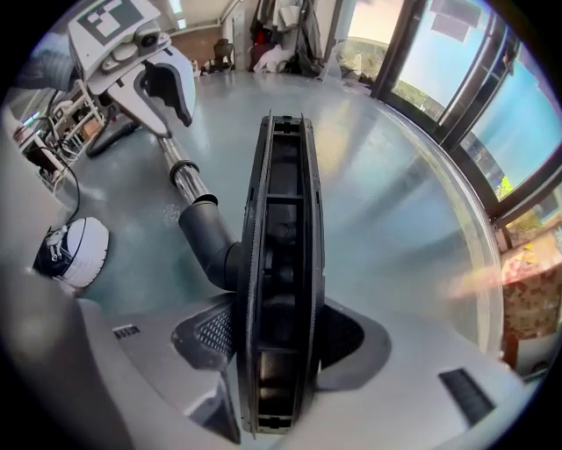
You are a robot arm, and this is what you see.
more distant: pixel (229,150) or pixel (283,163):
pixel (229,150)
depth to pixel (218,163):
20.2cm
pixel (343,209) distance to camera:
18.9cm
